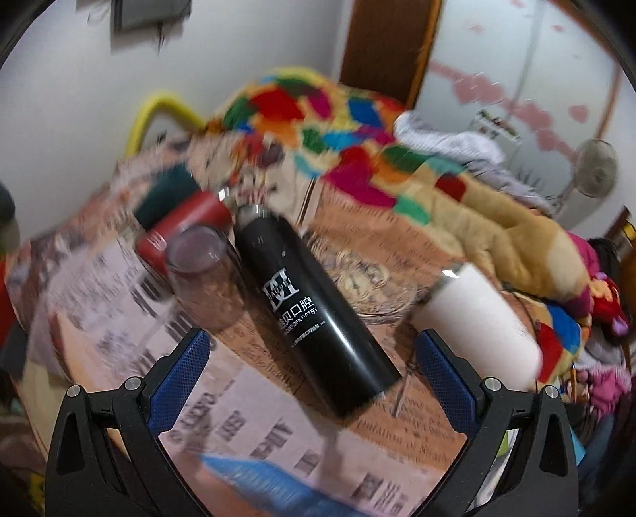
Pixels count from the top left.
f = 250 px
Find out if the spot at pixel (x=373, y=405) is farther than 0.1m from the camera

yes

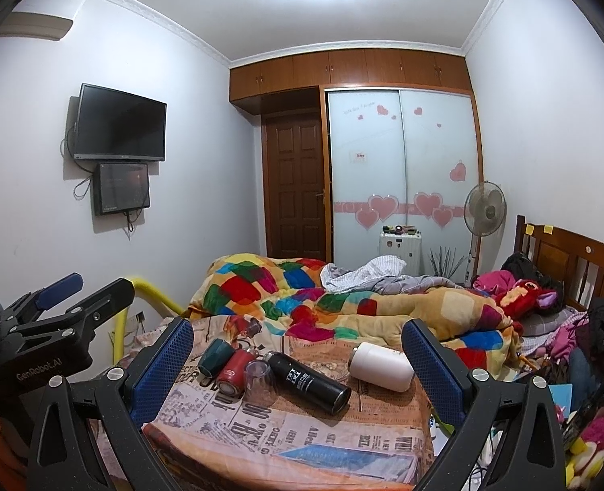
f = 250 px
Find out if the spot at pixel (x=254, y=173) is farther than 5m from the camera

no

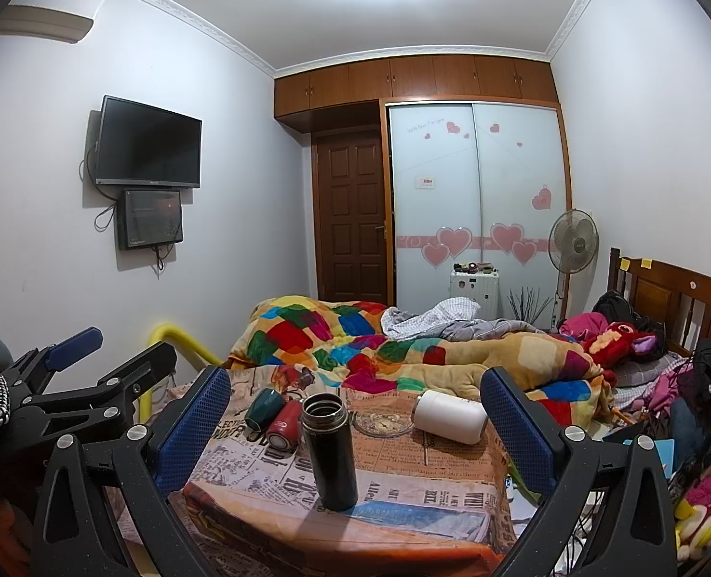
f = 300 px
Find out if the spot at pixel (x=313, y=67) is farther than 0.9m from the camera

yes

